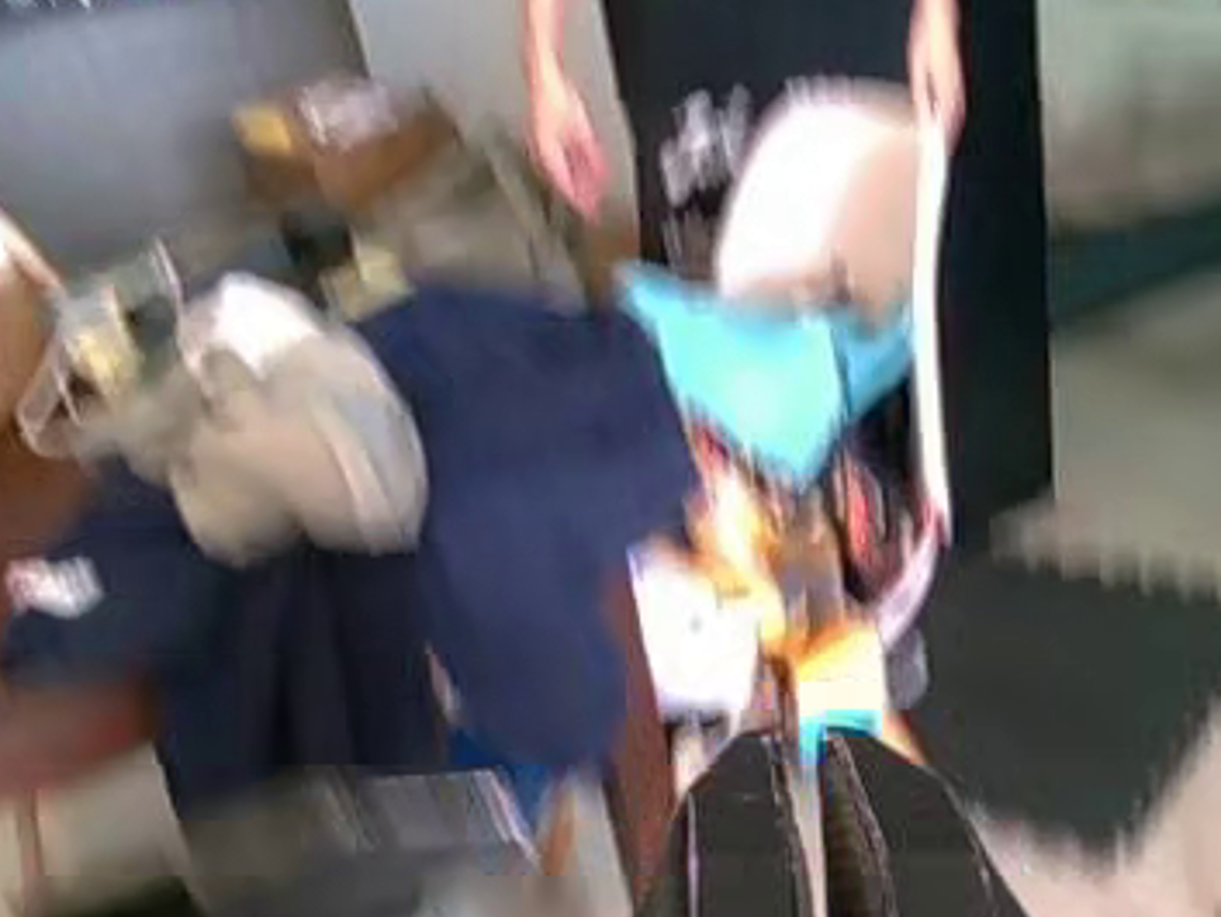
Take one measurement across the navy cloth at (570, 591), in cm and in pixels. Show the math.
Physical span: about 26.8 cm
Edge pixels: (507, 297), (605, 754)
Span in pixels = sqrt((605 - 507)^2 + (754 - 297)^2) = 467 px
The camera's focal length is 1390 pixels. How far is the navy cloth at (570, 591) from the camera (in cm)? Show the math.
Depth = focal length * physical span / span in pixels = 1390 * 26.8 / 467 = 79.8 cm
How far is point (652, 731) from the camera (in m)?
0.88
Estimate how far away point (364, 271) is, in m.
1.08
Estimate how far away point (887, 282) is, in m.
1.03
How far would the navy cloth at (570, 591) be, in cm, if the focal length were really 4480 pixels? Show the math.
Depth = focal length * physical span / span in pixels = 4480 * 26.8 / 467 = 257.1 cm
